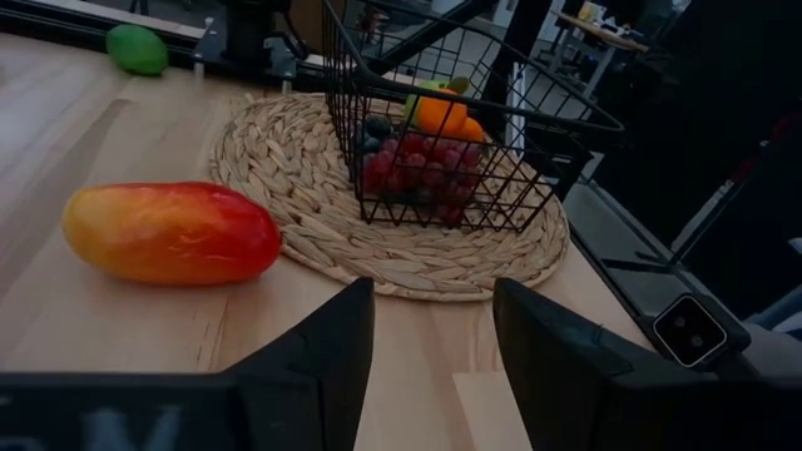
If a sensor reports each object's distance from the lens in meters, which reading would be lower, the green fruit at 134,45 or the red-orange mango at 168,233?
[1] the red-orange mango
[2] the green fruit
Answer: 1
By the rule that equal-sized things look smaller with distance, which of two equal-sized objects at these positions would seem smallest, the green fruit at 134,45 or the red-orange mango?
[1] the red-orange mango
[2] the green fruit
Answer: 2
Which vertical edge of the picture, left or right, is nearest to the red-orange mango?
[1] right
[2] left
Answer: 2
